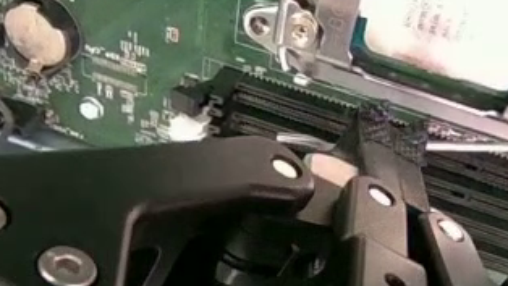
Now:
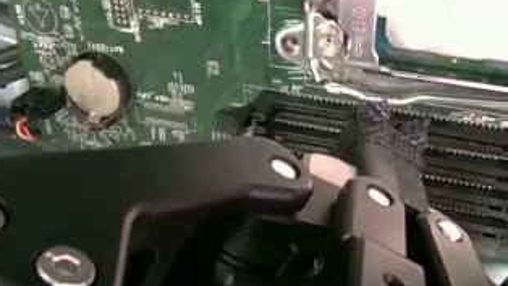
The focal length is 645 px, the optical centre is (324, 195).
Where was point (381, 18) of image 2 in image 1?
[361, 19]
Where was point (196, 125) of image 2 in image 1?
[147, 89]
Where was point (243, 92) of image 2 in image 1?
[202, 65]
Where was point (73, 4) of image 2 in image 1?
out of view
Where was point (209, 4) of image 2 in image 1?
out of view
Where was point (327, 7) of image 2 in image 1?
out of view
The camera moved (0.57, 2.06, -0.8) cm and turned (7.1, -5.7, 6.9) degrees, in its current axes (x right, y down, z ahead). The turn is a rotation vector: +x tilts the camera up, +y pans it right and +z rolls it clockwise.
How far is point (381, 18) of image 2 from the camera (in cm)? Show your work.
In image 1: (361, 19)
Lens distortion: small
Without the rotation = (361, 19) rotated by (-7.1, 5.7, -6.9) degrees = (408, 94)
Disparity in y = 94 - 18 = 76 px
Pixels from centre = 94 - 195 = -101 px
Depth = (focal length · move down - pixels from centre · move ahead) / disparity = (645 · 2.06 - (-101) · (-0.8)) / 76 = (1328.7 - 80.8) / 76 = 1247.9 / 76 = 16.4 cm
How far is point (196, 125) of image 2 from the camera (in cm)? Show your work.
In image 1: (147, 89)
Lens distortion: small
Without the rotation = (147, 89) rotated by (-7.1, 5.7, -6.9) degrees = (210, 189)
Disparity in y = 189 - 125 = 64 px
Pixels from centre = 189 - 195 = -6 px
Depth = (focal length · move down - pixels from centre · move ahead) / disparity = (645 · 2.06 - (-6) · (-0.8)) / 64 = (1328.7 - 4.8) / 64 = 1323.9 / 64 = 20.7 cm
